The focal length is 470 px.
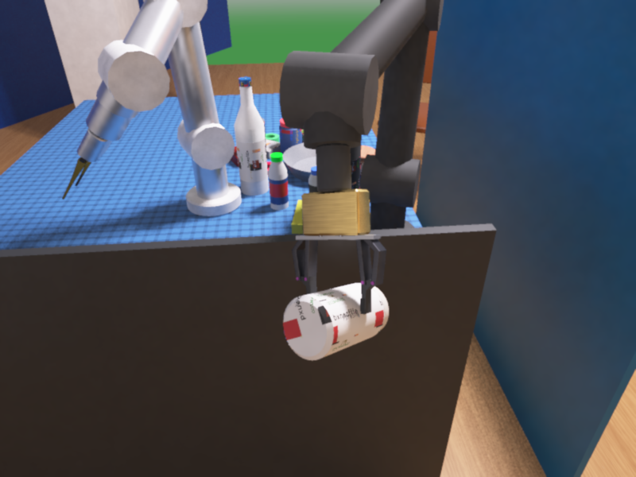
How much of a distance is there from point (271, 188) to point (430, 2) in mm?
550

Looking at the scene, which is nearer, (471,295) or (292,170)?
(471,295)

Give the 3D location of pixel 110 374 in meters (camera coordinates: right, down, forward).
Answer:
(-0.379, 0.249, 0.866)

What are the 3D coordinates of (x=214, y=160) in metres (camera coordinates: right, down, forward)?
(-0.246, -0.184, 1.127)

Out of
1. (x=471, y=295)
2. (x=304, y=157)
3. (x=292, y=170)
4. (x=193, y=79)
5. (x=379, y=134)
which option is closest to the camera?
(x=471, y=295)

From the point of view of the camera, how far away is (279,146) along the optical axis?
152.0cm

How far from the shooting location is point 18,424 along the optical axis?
917 mm

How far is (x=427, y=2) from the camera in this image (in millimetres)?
868

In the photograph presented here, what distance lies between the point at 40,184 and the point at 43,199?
0.101 metres

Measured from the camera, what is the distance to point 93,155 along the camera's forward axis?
951 millimetres

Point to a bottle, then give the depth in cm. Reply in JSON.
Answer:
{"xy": [250, 144], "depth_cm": 120.6}

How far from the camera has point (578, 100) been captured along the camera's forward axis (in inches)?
43.06

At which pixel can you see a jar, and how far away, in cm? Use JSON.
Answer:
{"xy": [332, 320], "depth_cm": 57.4}

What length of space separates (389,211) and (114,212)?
27.78 inches

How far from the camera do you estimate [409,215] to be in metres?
1.190

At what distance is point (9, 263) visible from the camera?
28.38 inches

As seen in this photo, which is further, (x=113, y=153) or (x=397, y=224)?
(x=113, y=153)

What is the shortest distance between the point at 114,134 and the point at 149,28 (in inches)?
8.37

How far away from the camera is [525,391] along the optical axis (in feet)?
4.650
